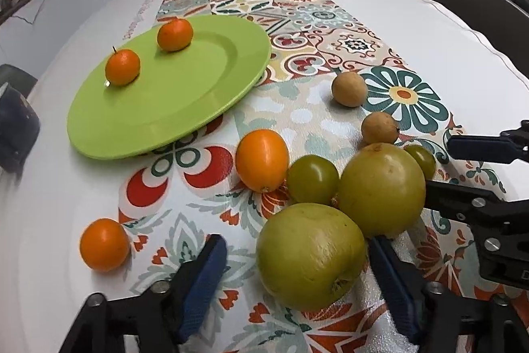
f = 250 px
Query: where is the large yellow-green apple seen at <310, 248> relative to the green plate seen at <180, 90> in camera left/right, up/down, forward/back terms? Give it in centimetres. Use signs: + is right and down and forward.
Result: 10.8, 10.1, -10.5
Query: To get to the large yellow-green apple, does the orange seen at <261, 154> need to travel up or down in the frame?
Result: down
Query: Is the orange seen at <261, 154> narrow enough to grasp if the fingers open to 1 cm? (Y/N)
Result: N
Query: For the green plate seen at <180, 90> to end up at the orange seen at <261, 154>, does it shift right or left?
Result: right
